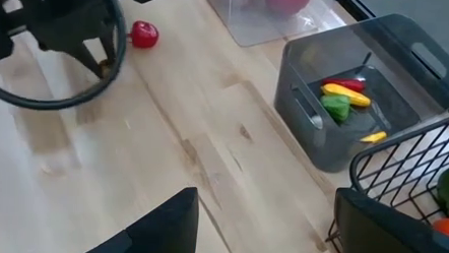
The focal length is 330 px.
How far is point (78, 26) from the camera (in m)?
0.28
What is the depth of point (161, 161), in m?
0.35
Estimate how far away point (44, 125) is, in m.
0.35
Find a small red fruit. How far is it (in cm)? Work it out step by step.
Pixel: (142, 34)
Edges: (144, 21), (144, 48)
Span in pixels = 48 − 21 = 27 px
Physical span ≈ 3.2 cm
Depth = focal length × physical span ÷ span in pixels = 330 × 3.2 ÷ 27 = 39.1 cm
